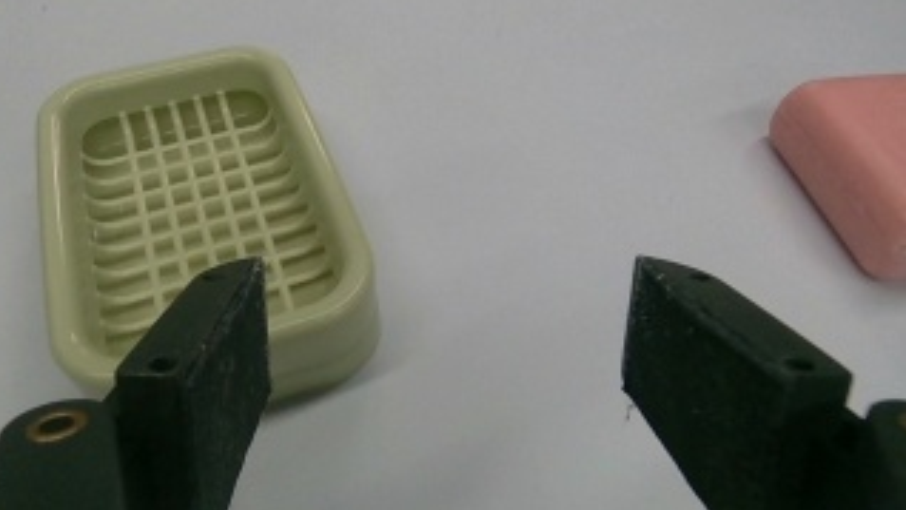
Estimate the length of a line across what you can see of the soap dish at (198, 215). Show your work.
Actual size ≈ 8.6 cm
Opposite edges: (44, 244), (356, 217)
Size in pixels = √((356 - 44)² + (244 - 217)²) = 313 px
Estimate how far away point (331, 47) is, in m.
0.28
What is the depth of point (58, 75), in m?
0.26
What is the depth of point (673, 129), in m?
0.24
